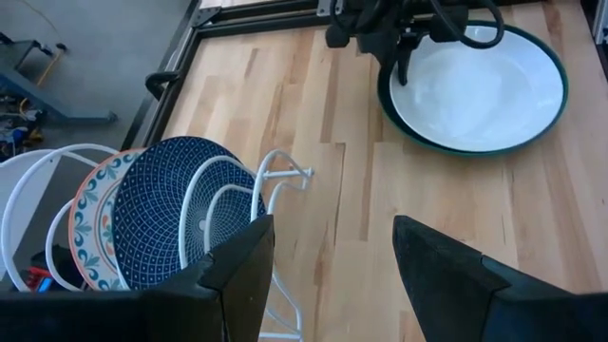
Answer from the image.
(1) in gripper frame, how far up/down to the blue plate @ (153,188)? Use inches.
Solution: Down: 2.7 inches.
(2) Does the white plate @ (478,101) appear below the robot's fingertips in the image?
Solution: No.
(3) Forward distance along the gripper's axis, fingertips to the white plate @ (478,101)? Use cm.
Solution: 36.2 centimetres.
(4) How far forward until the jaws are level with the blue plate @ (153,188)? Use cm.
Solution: 19.8 centimetres.
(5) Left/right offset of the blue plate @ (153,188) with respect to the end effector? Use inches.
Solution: Left: 6.7 inches.
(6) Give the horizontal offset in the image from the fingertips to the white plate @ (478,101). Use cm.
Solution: Right: 24.0 centimetres.
